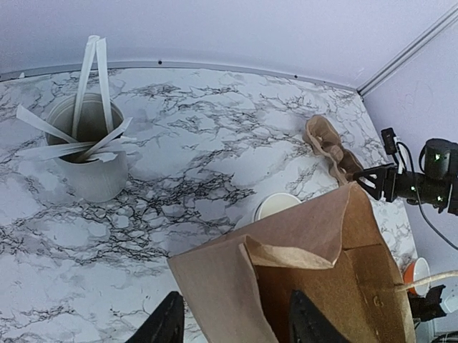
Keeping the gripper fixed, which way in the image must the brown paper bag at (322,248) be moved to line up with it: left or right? Left.
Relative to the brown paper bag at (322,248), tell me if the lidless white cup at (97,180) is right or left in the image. Left.
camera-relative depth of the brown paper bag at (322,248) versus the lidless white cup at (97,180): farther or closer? Closer.
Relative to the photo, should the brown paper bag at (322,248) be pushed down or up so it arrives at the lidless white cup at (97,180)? Up.
